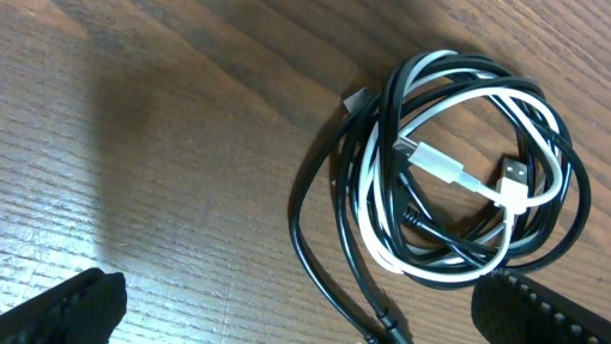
How much distance separates the camera from pixel (463, 23)? Roughly is fine.
Answer: Around 0.18 m.
How much distance separates the camera from pixel (524, 128)? Roughly is fine.
Answer: Around 0.18 m.
How much distance separates the camera from pixel (313, 339)? Roughly is fine.
Answer: Around 0.17 m.
